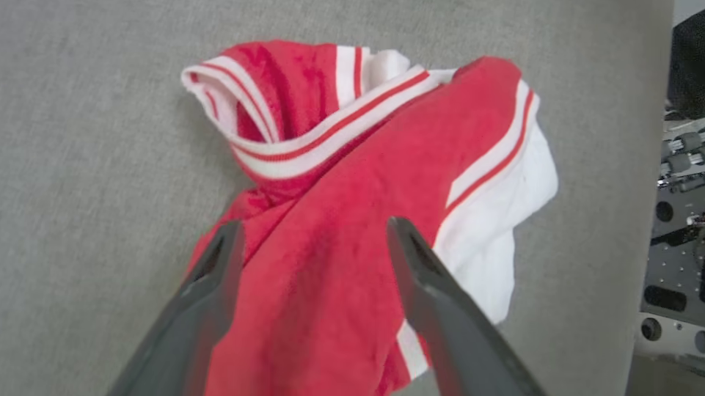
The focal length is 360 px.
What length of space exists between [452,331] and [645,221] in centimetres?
25.9

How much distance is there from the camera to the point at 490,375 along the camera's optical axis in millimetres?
65

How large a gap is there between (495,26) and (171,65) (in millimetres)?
211

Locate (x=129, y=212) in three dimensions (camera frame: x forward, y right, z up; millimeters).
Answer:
(183, -119, -8)

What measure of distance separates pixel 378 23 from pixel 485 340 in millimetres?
205

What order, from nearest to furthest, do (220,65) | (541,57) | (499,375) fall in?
1. (499,375)
2. (220,65)
3. (541,57)

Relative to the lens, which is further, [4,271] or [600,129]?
[600,129]

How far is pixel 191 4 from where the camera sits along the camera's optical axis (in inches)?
7.95

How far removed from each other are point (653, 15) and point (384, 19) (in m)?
0.215

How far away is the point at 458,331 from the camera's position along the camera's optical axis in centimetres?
7.3

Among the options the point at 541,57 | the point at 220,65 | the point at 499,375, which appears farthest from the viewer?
the point at 541,57

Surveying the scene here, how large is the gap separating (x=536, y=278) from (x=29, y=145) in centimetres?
30.7

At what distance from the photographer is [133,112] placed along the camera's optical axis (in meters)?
0.189

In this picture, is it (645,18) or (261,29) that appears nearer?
(261,29)

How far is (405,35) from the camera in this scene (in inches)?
8.90

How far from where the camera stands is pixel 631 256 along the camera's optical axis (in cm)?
25.4

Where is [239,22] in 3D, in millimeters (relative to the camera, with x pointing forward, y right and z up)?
(204, -68, 105)

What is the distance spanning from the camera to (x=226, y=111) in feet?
0.557

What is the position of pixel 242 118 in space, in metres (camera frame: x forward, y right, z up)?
(0.171, -0.054, 0.039)

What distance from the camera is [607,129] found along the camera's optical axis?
26.0 cm

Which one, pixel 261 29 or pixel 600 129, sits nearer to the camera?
pixel 261 29

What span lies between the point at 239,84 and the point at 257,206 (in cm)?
6.0

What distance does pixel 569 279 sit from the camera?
0.241 m
